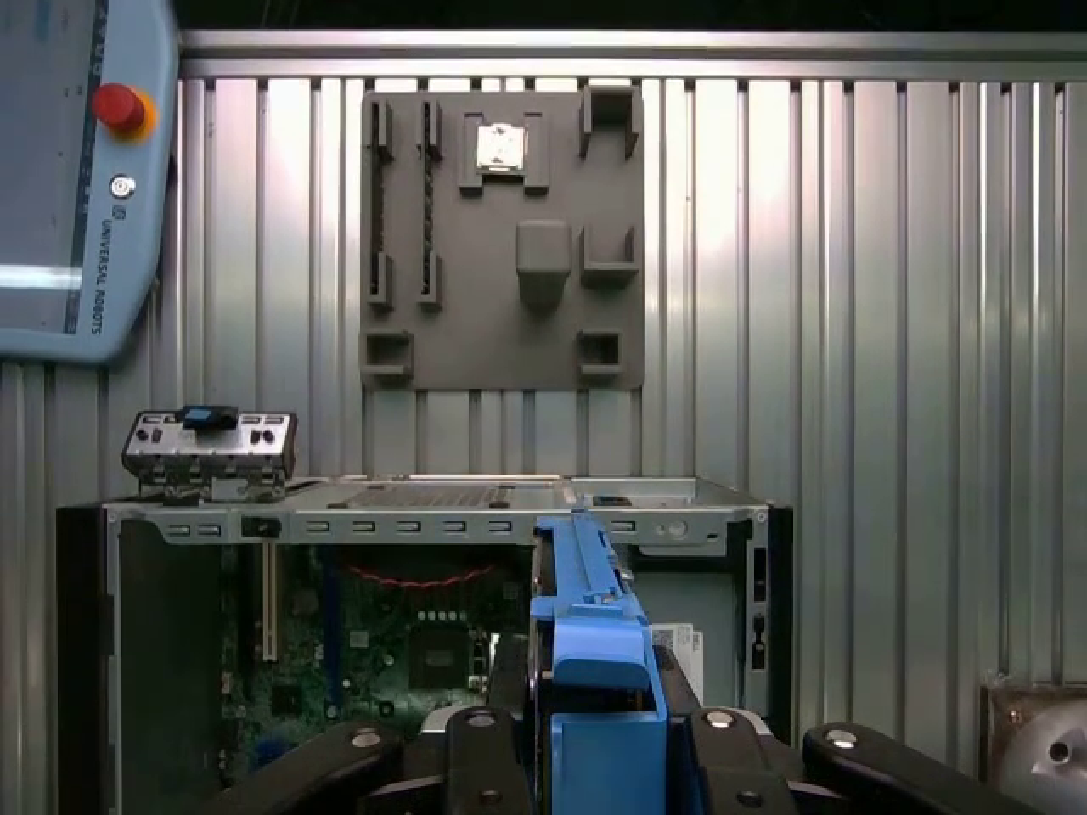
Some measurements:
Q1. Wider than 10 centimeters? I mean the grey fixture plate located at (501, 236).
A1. Yep.

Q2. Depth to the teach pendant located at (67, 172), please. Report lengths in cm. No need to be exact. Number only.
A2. 47

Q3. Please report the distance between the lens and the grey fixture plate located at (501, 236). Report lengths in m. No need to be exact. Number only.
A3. 0.49

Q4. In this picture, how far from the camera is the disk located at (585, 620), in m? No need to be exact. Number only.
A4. 0.13

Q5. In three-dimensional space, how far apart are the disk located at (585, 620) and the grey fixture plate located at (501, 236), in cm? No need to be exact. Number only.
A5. 40

